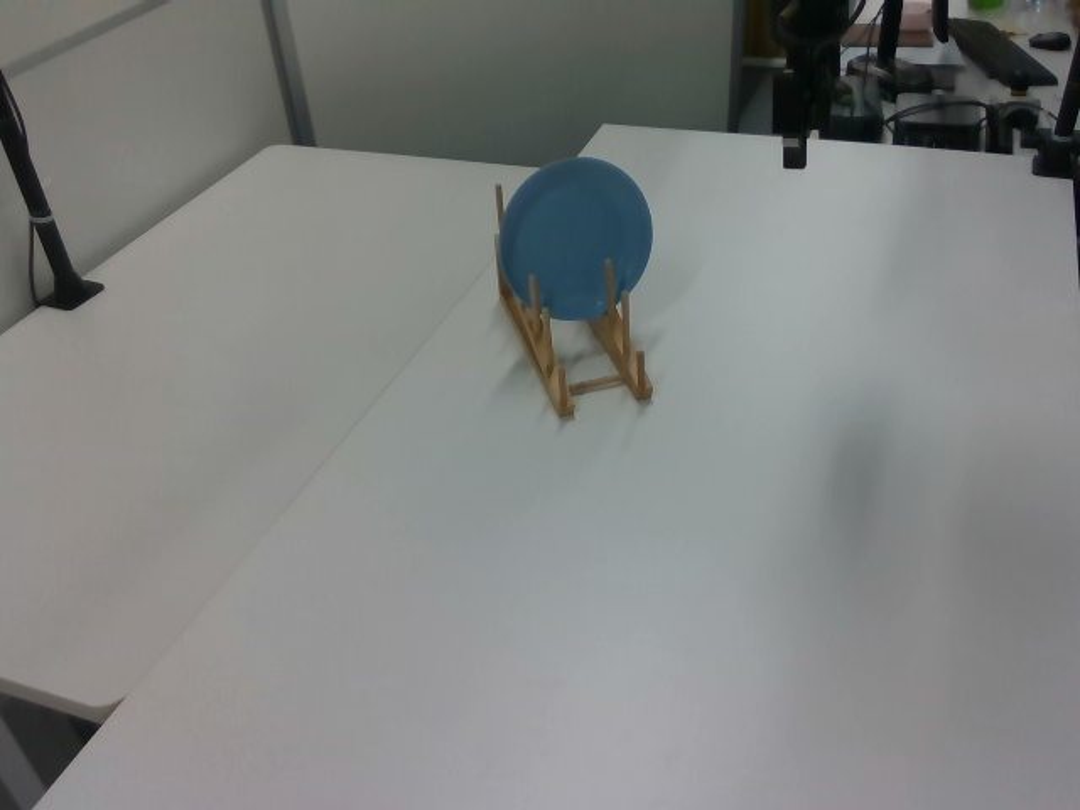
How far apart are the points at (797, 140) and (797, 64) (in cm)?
6.9
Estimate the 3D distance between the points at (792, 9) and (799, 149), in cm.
12.9
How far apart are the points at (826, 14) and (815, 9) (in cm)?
1.1
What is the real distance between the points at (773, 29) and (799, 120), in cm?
9.0
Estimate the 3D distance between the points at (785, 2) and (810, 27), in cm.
3.2
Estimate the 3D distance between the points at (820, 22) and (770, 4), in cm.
5.2
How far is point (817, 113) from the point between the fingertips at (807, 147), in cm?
4.7
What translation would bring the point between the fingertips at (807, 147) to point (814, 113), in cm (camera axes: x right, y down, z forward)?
1.2, -4.0, 2.1
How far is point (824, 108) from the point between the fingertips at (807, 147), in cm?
5.0
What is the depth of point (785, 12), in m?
0.938
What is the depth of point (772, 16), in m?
0.957
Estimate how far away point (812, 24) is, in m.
0.935
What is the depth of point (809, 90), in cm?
98.0
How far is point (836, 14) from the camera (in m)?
0.933
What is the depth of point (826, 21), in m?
0.934
